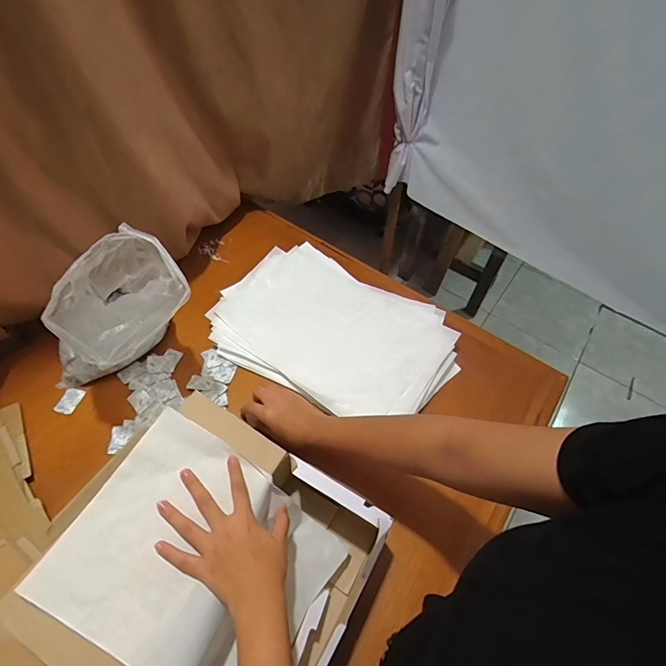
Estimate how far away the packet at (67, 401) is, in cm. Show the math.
Edge pixels: (79, 388), (61, 414)
Actual size ≈ 4.9 cm
Apparent size = √((79 − 61)² + (414 − 388)²) = 32 px
Focal length ≈ 400 px
Depth = focal length × actual size ÷ apparent size = 400 × 4.9 ÷ 32 = 61.3 cm
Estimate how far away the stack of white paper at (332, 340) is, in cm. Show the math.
Edge pixels: (223, 289), (435, 395)
Actual size ≈ 41.7 cm
Apparent size = √((435 − 223)² + (395 − 289)²) = 237 px
Depth = focal length × actual size ÷ apparent size = 400 × 41.7 ÷ 237 = 70.4 cm
